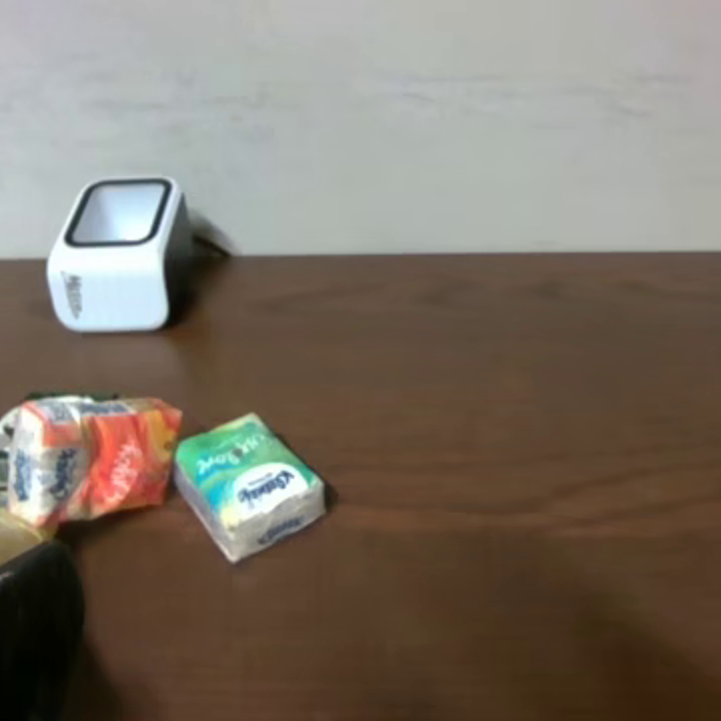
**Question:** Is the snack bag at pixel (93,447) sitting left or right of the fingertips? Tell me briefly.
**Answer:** Left, judging by the image.

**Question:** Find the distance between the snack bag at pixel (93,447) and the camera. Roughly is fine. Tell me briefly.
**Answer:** About 31cm.

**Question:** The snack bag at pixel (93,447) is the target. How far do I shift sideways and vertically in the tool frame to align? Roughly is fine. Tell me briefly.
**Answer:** Move 15cm left and 10cm down.

